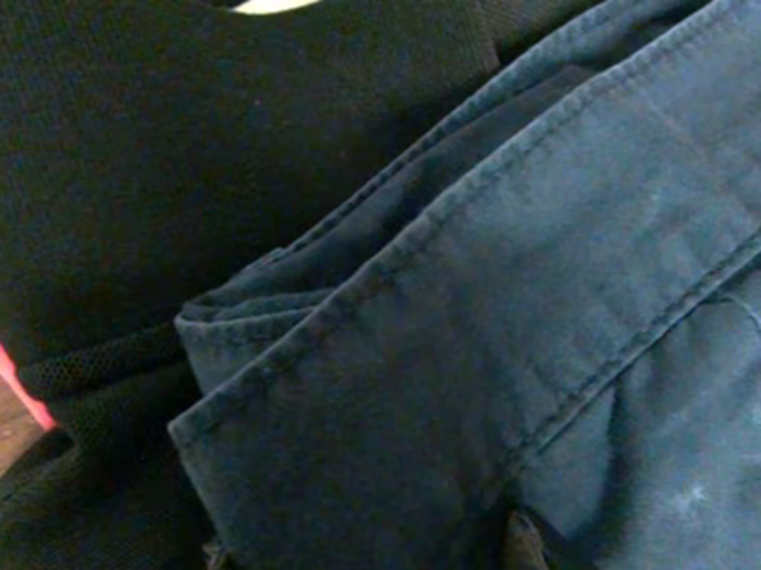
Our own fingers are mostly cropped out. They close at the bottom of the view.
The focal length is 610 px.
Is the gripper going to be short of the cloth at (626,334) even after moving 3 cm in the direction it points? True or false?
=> false
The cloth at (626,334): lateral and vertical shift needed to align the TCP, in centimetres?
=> 4.1 right, 3.0 up
